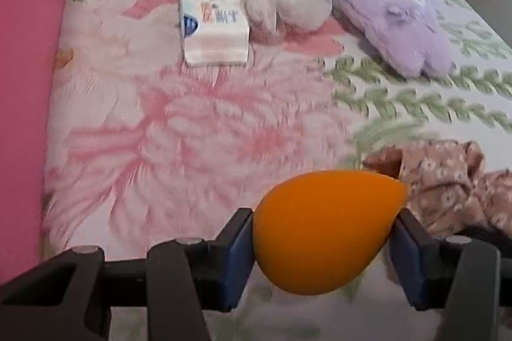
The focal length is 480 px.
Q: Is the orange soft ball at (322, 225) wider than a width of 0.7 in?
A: yep
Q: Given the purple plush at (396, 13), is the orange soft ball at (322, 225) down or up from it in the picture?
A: down
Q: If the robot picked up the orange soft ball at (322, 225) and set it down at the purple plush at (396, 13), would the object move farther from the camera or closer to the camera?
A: farther
